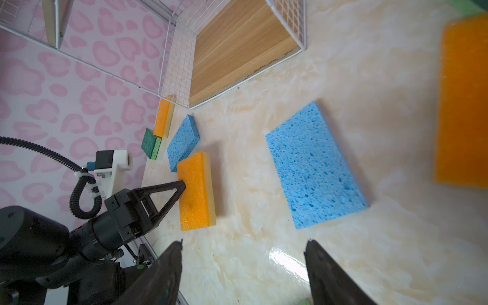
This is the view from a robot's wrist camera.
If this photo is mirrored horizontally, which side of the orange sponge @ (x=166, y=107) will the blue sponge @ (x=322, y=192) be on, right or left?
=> Left.
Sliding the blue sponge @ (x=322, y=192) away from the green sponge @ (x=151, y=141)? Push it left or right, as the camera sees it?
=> Right.
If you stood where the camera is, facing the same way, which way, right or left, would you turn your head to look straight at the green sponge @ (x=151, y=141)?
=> Left.
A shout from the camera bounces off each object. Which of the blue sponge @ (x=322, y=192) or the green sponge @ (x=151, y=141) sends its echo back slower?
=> The green sponge.
